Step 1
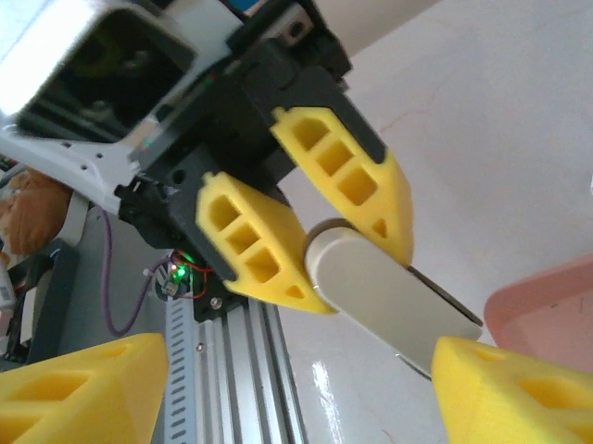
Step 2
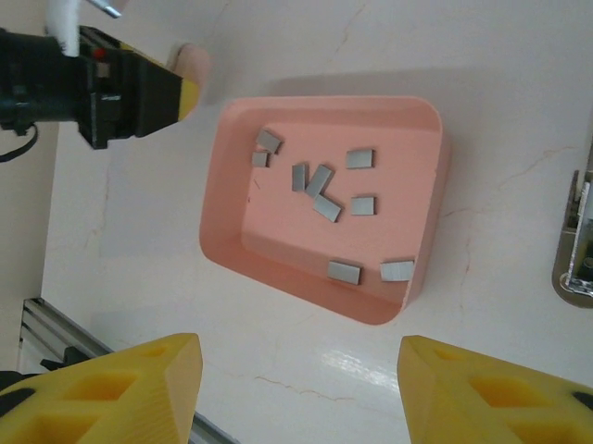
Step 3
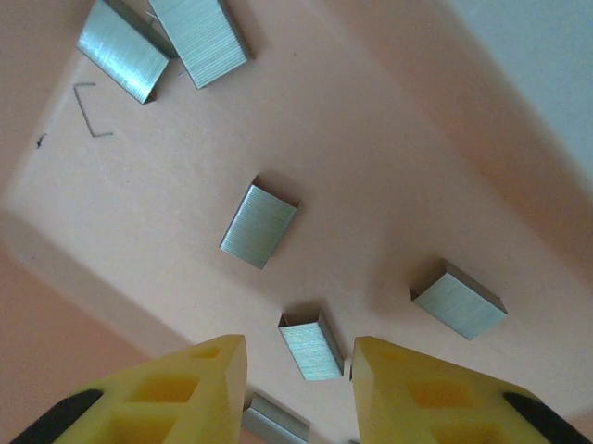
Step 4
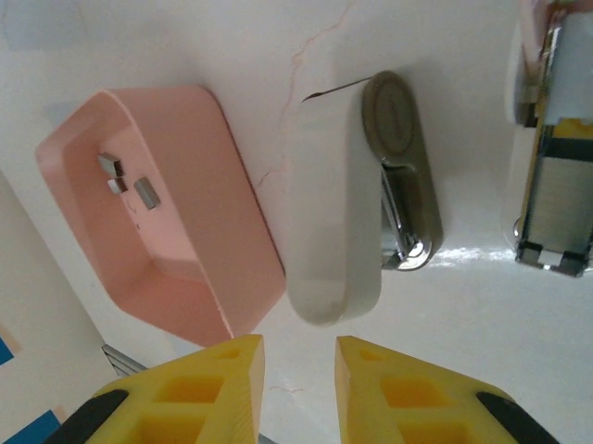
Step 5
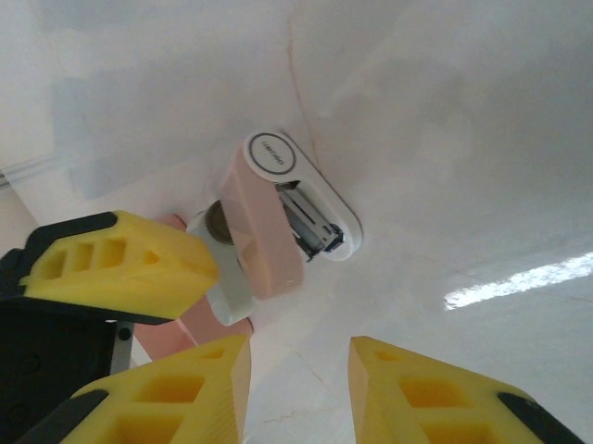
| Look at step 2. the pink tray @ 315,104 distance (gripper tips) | 0.189 m |
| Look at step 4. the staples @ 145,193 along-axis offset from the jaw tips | 0.156 m |
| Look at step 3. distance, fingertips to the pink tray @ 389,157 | 0.053 m |
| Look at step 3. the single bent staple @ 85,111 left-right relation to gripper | left |
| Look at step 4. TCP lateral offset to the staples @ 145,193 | left by 0.102 m |
